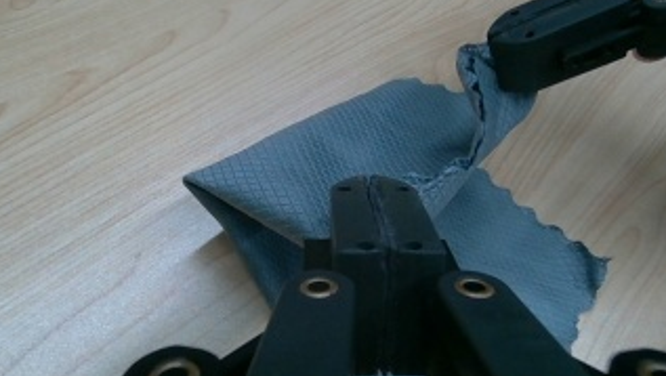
Can you tell how far the spot at [509, 274] is from the camera in mm?

191mm

is the spot at [154, 272] closer than 210mm to the camera

yes

From this vantage point, how far off is the spot at [311, 11] in mm?

261mm

Determine whether the spot at [551, 148] is positioned at a distance of less than 400mm from the camera.

yes

Could you figure out which of the spot at [536, 143] and the spot at [404, 13] is farther away?

the spot at [404, 13]

